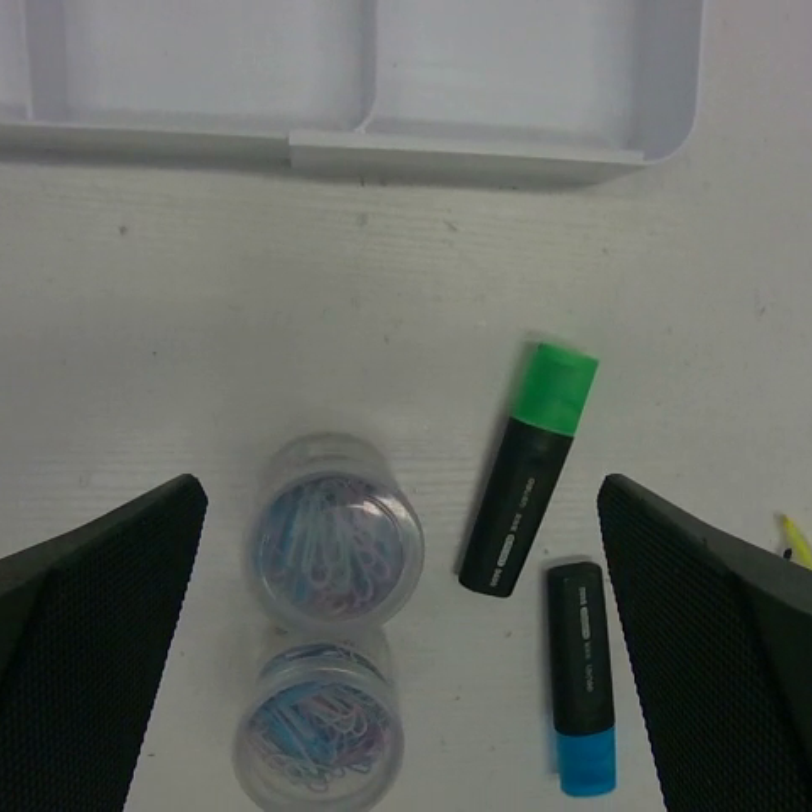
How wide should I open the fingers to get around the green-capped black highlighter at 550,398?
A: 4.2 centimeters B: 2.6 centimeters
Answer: B
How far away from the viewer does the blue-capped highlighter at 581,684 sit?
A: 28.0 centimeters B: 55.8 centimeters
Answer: A
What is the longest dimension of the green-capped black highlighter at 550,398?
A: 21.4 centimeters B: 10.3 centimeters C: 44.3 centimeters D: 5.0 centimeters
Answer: B
